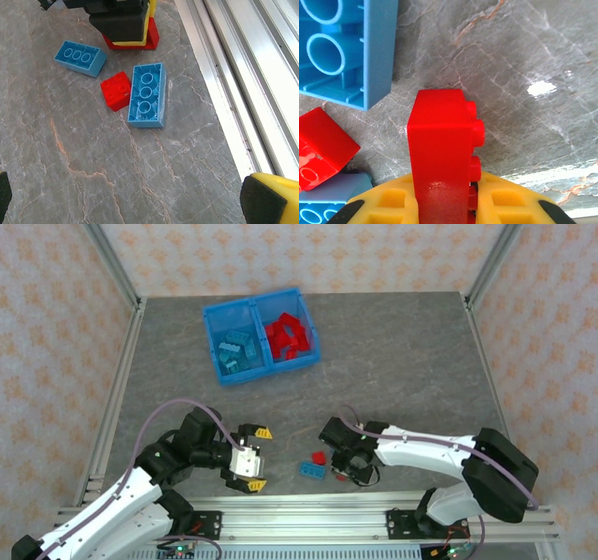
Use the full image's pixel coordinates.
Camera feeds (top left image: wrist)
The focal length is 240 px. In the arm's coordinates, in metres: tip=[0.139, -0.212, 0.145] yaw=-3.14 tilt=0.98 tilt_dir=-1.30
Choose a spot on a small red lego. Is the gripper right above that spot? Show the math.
Small red lego: pixel (116, 90)
Spot straight below the gripper: (187, 201)
Error right in the image ≈ -0.059 m
Error up in the image ≈ 0.112 m
Image right, in the arm's axes = (cos(yaw), sin(yaw)) = (cos(-3.14), sin(-3.14)) = (-1.000, -0.002)
Image up, in the arm's axes = (-sin(yaw), cos(yaw)) = (0.002, -1.000)
Move = error right * image right + error up * image up = -0.059 * (-1.000, -0.002) + 0.112 * (0.002, -1.000) = (0.059, -0.112) m
Target = tip + move = (0.139, -0.212) + (0.059, -0.112) = (0.198, -0.324) m
Length of the move = sqrt(0.059^2 + (-0.112)^2) = 0.127 m
Lined up (within 0.02 m)? 0.127 >= 0.02, so no
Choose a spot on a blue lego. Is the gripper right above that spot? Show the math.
Blue lego: pixel (147, 94)
Spot straight below the gripper: (187, 201)
Error right in the image ≈ -0.026 m
Error up in the image ≈ 0.103 m
Image right, in the arm's axes = (cos(yaw), sin(yaw)) = (cos(-3.14), sin(-3.14)) = (-1.000, -0.002)
Image up, in the arm's axes = (-sin(yaw), cos(yaw)) = (0.002, -1.000)
Move = error right * image right + error up * image up = -0.026 * (-1.000, -0.002) + 0.103 * (0.002, -1.000) = (0.026, -0.103) m
Target = tip + move = (0.139, -0.212) + (0.026, -0.103) = (0.165, -0.315) m
Length of the move = sqrt(0.026^2 + (-0.103)^2) = 0.106 m
Lined up (within 0.02 m)? 0.106 >= 0.02, so no
